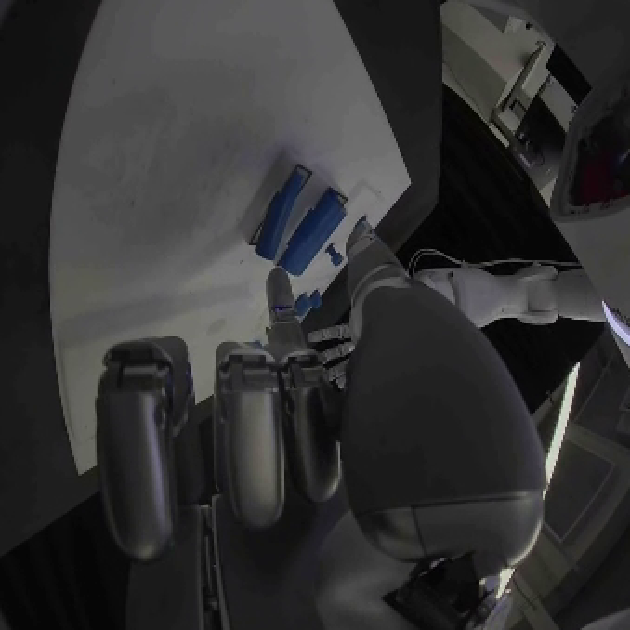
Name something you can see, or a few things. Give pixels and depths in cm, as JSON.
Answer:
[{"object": "blocks", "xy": [283, 210], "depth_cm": 15.6}]

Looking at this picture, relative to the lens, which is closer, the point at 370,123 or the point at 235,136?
the point at 235,136

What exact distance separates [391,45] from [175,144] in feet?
0.472

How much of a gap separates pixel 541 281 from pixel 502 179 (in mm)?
935

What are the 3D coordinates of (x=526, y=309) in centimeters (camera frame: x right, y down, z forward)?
(49.5, -1.2, 45.6)

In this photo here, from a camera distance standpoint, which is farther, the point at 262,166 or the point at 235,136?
the point at 262,166

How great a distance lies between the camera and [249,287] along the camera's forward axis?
0.225 metres

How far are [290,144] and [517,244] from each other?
142.8 cm

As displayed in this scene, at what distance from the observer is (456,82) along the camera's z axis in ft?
3.487

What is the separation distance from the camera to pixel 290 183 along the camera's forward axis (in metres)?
0.148

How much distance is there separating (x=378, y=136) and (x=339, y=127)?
0.063 m

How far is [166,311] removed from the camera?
155 millimetres

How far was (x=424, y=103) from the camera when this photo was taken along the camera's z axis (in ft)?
0.686

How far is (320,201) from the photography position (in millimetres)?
177

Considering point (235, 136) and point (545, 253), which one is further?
point (545, 253)

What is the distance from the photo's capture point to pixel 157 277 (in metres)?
0.132

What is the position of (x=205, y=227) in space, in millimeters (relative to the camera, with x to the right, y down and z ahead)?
(-66, -41, 139)

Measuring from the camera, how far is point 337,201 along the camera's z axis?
0.591 feet
